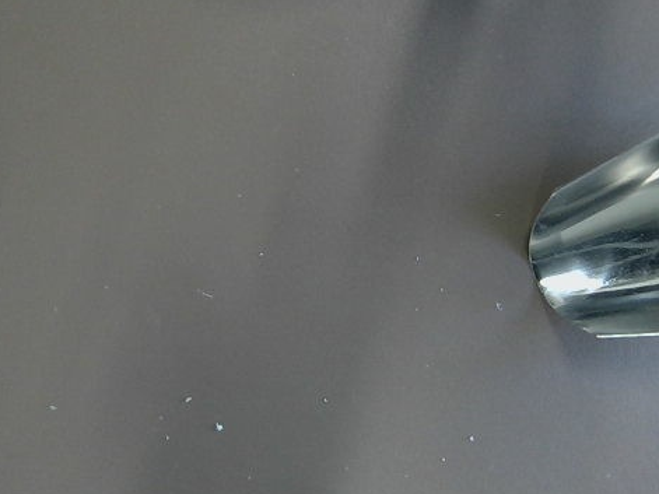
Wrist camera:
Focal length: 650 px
range to the spot at pixel x=570, y=445:
302 mm
the spot at pixel x=244, y=440 depth:
310 mm
3D distance between the spot at pixel x=480, y=402 and the spot at pixel x=570, y=445:
46 mm
the spot at pixel x=480, y=402 z-depth:
305 mm
the spot at pixel x=479, y=80 depth:
315 mm
